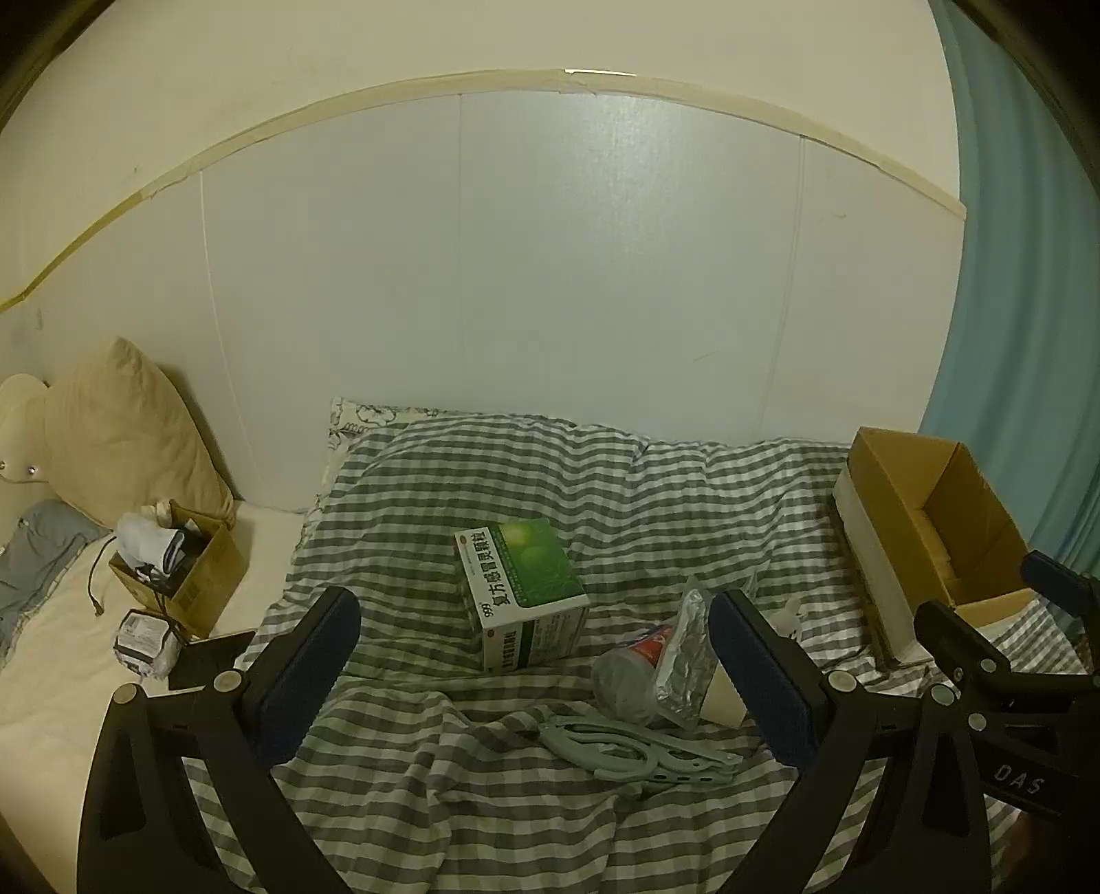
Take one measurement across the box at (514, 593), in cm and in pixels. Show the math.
Real span ≈ 7.7 cm
Opposite edges: (467, 605), (578, 579)
Apparent span = √((578 − 467)² + (605 − 579)²) = 114 px
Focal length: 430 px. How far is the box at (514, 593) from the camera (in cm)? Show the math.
Distance from the camera = focal length × real span ÷ apparent span = 430 × 7.7 ÷ 114 = 29.0 cm
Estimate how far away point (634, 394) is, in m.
0.495
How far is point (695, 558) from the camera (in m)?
0.378
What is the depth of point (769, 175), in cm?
32.9
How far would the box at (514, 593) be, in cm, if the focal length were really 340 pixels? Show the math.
Distance from the camera = focal length × real span ÷ apparent span = 340 × 7.7 ÷ 114 = 23.0 cm
